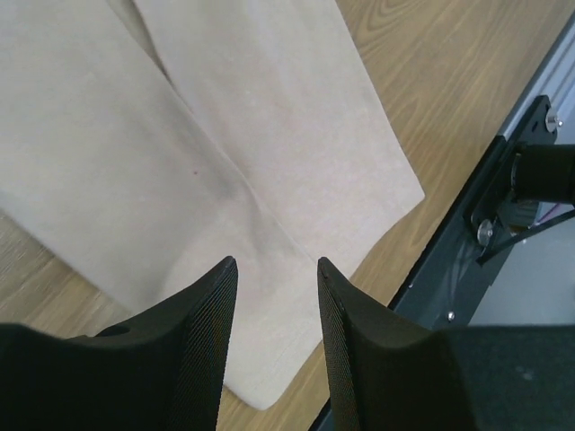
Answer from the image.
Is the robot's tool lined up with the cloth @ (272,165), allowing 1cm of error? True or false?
False
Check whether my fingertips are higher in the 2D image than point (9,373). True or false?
True
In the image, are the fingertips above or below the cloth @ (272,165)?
Below
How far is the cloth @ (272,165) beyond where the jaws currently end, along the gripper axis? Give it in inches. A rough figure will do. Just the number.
4
